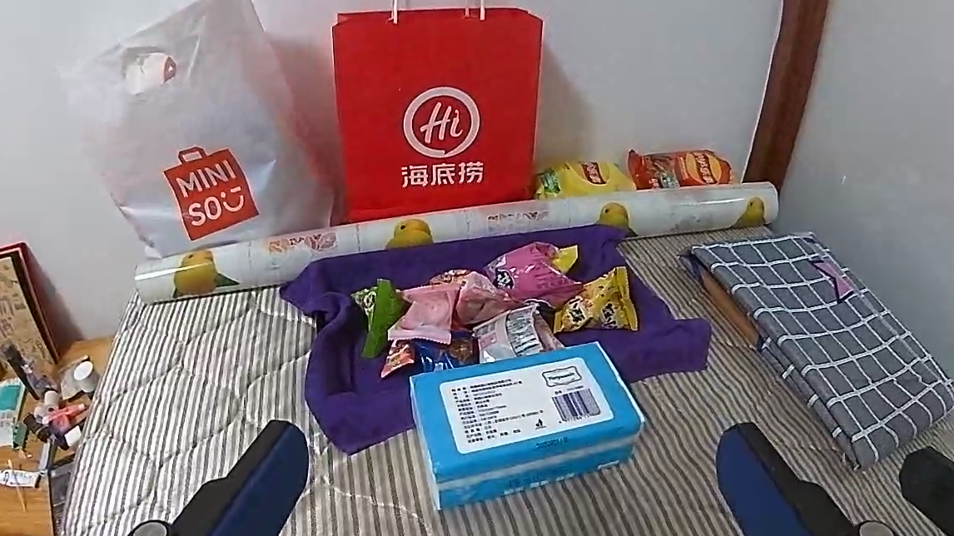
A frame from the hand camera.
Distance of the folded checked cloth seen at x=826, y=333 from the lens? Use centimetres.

Looks like 48.8cm.

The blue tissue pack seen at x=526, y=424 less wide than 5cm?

no

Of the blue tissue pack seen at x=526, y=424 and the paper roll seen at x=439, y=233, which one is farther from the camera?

That's the paper roll.

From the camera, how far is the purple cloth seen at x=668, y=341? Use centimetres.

It's about 45.4cm away.

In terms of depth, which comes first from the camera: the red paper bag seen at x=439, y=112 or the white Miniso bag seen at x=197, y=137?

The nearer one is the white Miniso bag.

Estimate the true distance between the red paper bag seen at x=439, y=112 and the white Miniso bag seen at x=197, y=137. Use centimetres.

26.1cm

